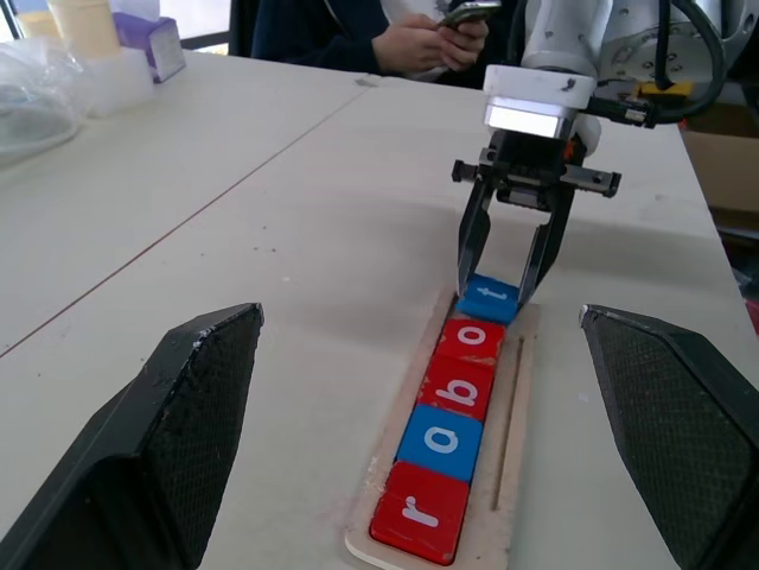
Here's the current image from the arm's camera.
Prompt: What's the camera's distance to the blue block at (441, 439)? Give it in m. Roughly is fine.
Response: Looks like 0.20 meters.

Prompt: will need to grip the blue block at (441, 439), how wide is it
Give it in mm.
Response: It measures about 31 millimeters.

